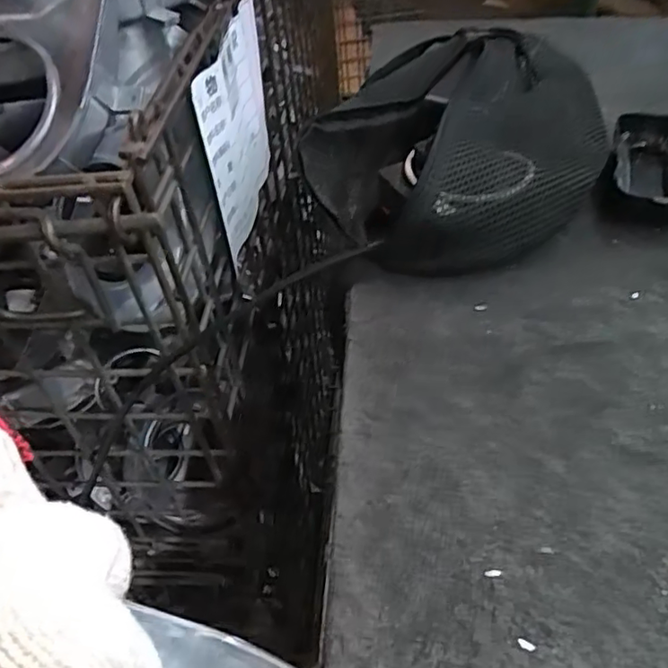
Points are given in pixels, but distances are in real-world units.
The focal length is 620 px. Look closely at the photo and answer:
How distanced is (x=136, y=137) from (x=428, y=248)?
6.78 inches

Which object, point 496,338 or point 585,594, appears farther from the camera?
point 496,338

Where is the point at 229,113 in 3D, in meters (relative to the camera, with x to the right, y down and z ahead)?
(-0.082, -0.173, 0.491)

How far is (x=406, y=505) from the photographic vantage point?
0.929 ft

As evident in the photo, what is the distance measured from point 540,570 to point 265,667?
11.8cm

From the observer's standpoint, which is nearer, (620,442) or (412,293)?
(620,442)

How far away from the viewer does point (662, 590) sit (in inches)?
9.95

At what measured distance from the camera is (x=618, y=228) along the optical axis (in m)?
0.391

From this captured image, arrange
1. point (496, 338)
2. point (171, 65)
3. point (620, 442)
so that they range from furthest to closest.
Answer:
1. point (171, 65)
2. point (496, 338)
3. point (620, 442)

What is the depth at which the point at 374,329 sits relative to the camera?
13.96 inches

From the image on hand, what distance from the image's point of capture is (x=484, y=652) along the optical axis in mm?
242

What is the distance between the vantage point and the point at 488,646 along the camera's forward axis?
24.3cm

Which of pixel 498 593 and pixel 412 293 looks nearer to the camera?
pixel 498 593

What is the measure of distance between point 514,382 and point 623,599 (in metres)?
0.114

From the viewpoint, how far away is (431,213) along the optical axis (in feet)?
1.191

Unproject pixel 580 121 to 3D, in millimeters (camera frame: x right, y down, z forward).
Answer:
(178, -153, 451)

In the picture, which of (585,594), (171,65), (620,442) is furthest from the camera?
(171,65)

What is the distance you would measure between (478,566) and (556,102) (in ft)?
1.110

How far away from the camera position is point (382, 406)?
31.8 centimetres

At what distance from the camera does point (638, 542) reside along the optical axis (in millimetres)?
266

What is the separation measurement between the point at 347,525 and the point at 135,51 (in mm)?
359

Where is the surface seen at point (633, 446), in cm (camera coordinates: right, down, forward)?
(14.3, 5.4, 29.8)

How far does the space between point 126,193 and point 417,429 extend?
0.188m
